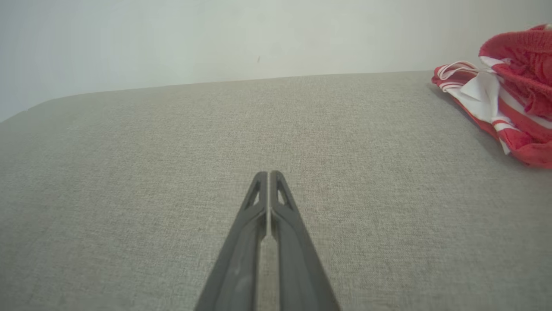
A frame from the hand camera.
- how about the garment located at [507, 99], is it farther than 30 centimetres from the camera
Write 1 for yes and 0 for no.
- 0
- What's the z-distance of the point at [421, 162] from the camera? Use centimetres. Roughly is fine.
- 18 centimetres from the camera.
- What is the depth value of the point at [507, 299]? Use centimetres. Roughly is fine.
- Estimated at 11 centimetres.
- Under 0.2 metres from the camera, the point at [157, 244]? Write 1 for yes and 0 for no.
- 1
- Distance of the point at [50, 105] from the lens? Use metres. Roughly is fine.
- It's about 0.37 metres away.
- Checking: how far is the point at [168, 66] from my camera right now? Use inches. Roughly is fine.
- The point at [168, 66] sits about 22 inches away.
